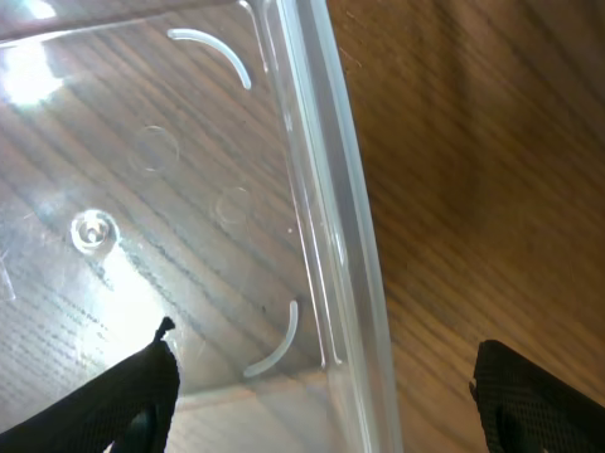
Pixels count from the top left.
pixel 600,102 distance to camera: 16.7 centimeters
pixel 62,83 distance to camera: 17.2 centimeters
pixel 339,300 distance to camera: 17.8 centimeters
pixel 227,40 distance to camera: 16.9 centimeters
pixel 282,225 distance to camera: 17.6 centimeters
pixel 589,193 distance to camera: 17.1 centimeters
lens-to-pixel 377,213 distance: 17.4 centimeters
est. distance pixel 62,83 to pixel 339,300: 14.7 centimeters
